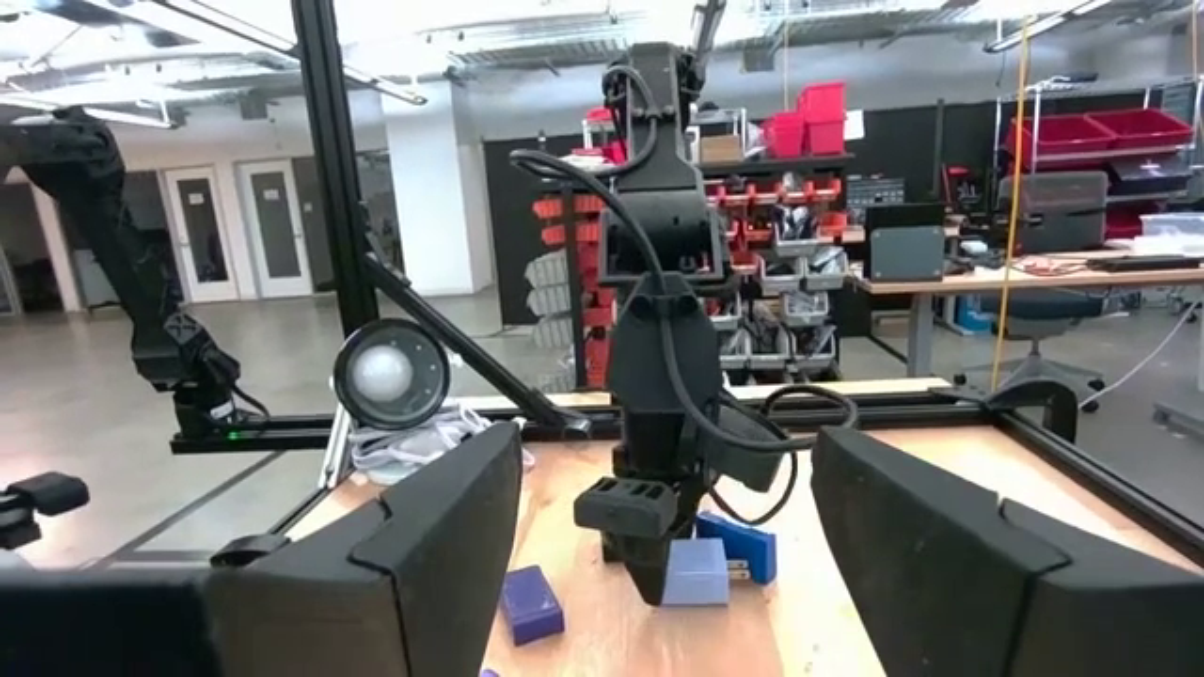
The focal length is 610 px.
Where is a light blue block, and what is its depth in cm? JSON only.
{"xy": [697, 583], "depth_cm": 41.7}
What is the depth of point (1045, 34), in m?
4.456
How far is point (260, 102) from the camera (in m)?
4.932
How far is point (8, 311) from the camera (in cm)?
497.9
